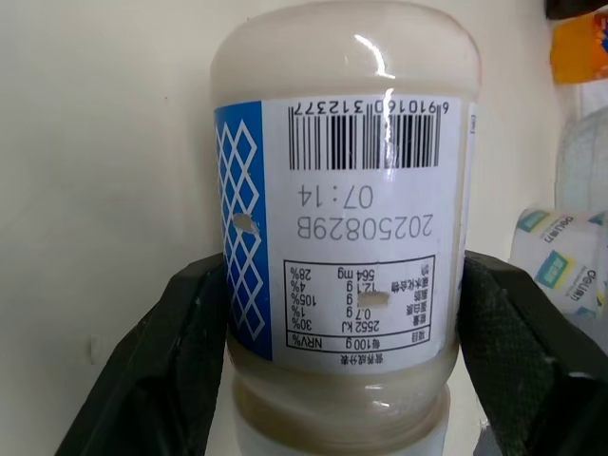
[INFO] point (524,434) ↔ the bottle at (343,228) distance: 5 centimeters
[INFO] line length point (429,365) to point (325,358): 2 centimeters
[INFO] the bottle at (343,228) depth value: 6 centimeters
[INFO] Euclidean distance point (423,288) to point (178,237): 6 centimeters
[INFO] point (524,434) z distance from camera: 6 centimeters
[INFO] point (178,237) to point (447,234) depth separation: 3 centimeters
